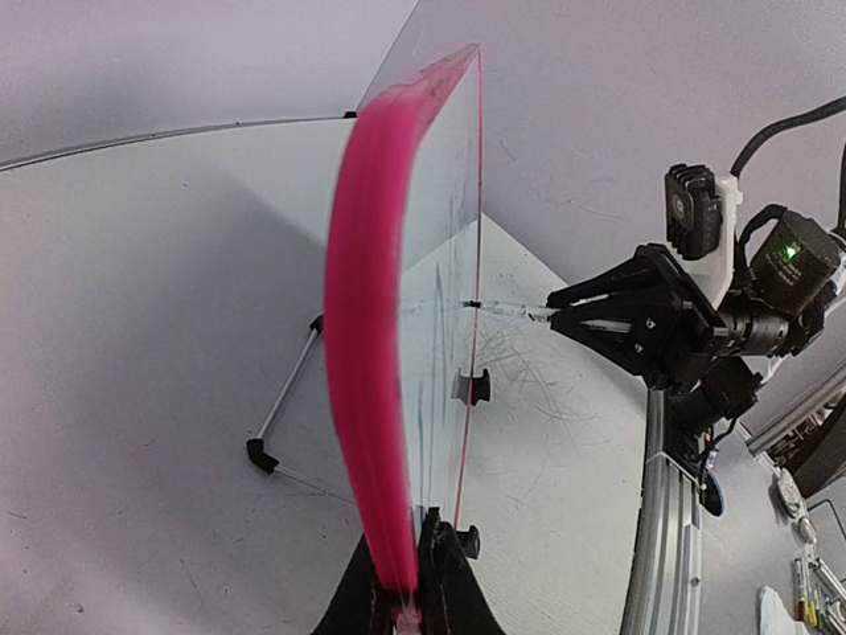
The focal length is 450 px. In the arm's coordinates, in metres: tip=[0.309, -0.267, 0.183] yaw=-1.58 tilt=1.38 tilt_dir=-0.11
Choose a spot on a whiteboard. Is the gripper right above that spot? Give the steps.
Whiteboard: pixel (364, 331)
Where the gripper would land: (259, 634)
Error right in the image ≈ -0.037 m (measured in the arm's xy plane; from this camera angle, the point appears right of the landing spot)
Error up in the image ≈ -0.009 m (measured in the arm's xy plane; from this camera angle, the point appears above the landing spot)
Image right, in the arm's axes = (cos(yaw), sin(yaw)) = (cos(-1.58), sin(-1.58)) = (-0.009, -1.000)
Image up, in the arm's axes = (-sin(yaw), cos(yaw)) = (1.000, -0.009)
Move = error right × image right + error up × image up = -0.037 × (-0.009, -1.000) + (-0.009) × (1.000, -0.009) = (-0.009, 0.037) m
New position = tip + move = (0.309, -0.267) + (-0.009, 0.037) = (0.300, -0.230) m
Distance to move = √((-0.009)² + 0.037²) = 0.038 m
Lined up (within 0.02 m)? 0.038 ≥ 0.02, so no
